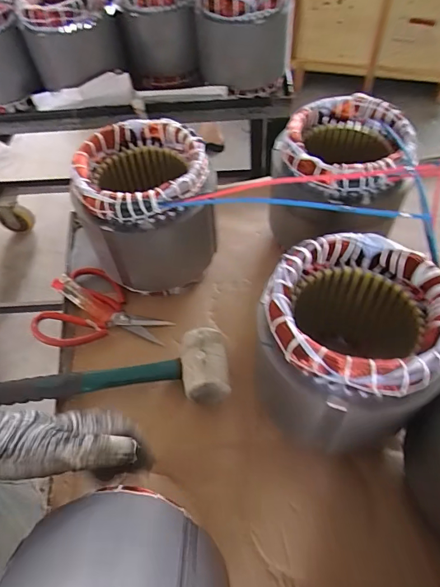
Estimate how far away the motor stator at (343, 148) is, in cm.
49.4
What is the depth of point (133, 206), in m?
0.411
